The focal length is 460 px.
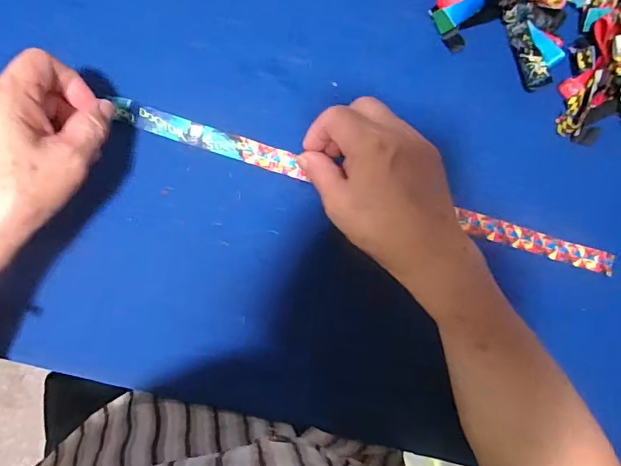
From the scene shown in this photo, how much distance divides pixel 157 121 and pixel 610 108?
16.48 inches

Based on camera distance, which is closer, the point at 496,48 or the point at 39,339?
the point at 39,339

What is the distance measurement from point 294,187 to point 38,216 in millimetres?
193

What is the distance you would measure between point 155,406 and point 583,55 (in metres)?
0.49

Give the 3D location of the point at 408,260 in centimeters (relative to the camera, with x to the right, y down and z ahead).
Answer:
(6.2, 1.8, 30.0)

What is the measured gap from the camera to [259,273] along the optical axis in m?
0.39

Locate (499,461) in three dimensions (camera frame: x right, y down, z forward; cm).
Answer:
(14.1, 17.0, 35.3)

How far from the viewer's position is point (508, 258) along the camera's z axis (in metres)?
0.44

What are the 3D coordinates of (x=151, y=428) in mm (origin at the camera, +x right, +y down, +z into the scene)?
(-126, 154, 359)

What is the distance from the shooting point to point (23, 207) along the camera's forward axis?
26.6 centimetres

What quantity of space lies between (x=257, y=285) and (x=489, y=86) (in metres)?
0.29

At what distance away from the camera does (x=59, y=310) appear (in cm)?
35.5

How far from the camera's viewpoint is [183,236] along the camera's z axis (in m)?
0.38

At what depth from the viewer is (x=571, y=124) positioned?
43.7cm

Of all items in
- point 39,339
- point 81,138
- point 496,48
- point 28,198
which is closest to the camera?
point 28,198

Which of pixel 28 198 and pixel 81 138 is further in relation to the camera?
pixel 81 138

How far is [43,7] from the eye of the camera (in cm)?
37.5

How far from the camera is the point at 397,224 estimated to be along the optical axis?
0.30 m

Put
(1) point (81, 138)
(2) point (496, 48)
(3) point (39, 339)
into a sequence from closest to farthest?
1. (1) point (81, 138)
2. (3) point (39, 339)
3. (2) point (496, 48)

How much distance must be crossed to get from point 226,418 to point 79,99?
0.885 feet

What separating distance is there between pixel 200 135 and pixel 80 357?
0.668ft

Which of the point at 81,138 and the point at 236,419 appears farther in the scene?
the point at 236,419

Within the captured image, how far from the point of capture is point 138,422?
0.37m
